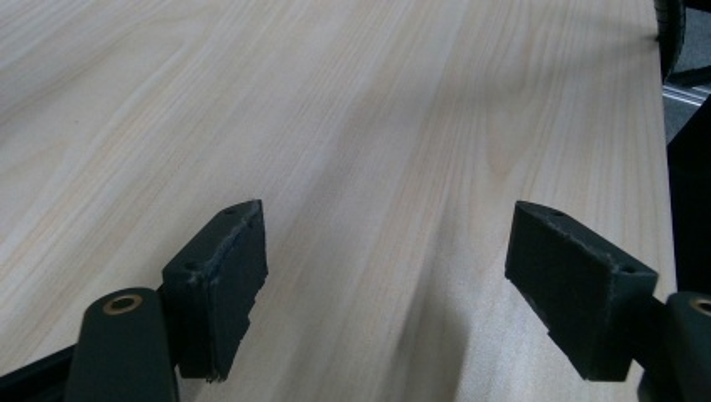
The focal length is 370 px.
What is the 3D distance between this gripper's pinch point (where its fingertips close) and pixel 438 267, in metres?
0.030

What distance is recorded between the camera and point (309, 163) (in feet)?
0.486

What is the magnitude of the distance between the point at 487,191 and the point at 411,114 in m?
0.048

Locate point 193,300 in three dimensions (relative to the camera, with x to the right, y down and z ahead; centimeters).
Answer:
(-2.9, 1.8, 6.6)

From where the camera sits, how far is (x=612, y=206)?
14.6cm

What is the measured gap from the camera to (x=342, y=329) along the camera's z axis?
0.117 m

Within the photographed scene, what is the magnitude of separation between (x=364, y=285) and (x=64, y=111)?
0.483 feet

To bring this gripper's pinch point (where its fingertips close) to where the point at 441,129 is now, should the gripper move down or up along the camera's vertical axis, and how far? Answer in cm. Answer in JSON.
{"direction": "up", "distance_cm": 3.9}

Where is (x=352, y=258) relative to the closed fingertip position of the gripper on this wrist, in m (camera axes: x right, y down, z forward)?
(-0.011, 0.013, 0.016)

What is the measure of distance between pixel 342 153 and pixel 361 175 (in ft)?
0.043

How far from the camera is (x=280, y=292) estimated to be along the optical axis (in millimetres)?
122

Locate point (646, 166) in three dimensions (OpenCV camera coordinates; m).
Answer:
(0.126, -0.015, 0.157)

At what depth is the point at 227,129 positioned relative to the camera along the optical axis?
0.506ft

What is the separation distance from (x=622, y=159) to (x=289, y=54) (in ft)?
0.527

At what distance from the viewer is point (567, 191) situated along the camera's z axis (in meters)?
0.148

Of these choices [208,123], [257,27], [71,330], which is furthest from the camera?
[257,27]

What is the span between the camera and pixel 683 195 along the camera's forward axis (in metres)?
0.265

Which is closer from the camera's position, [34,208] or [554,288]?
[554,288]

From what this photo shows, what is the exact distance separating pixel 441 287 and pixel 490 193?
1.79 inches

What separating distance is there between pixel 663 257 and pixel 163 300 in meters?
0.166

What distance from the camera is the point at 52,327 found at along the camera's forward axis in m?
0.113

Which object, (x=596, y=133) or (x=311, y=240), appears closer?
(x=311, y=240)

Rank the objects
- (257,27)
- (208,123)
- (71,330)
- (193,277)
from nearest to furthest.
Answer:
(193,277), (71,330), (208,123), (257,27)

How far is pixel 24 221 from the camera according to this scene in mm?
129

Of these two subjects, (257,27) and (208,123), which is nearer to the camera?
(208,123)

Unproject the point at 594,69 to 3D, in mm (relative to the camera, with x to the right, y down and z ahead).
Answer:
(123, -68, 186)

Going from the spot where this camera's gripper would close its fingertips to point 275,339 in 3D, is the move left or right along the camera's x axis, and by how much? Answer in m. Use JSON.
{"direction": "left", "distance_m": 0.035}
